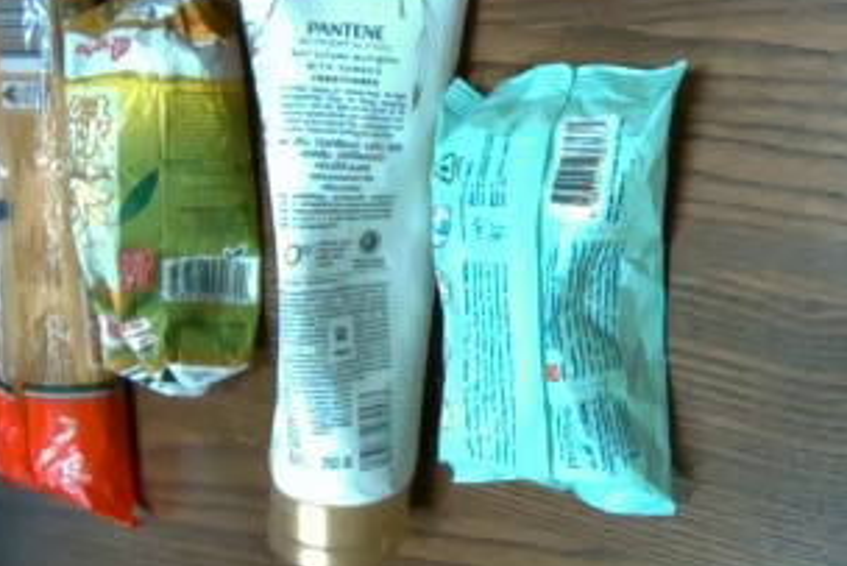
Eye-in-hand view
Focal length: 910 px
(1) If the two objects switched spots, which would shift left in the camera's view, the gold cap at [332, 539] or the teal packet at [550, 146]?
Solution: The teal packet.
(2) In Hebrew reading order, which of the gold cap at [332, 539] or the teal packet at [550, 146] would be read first?
Solution: The teal packet.
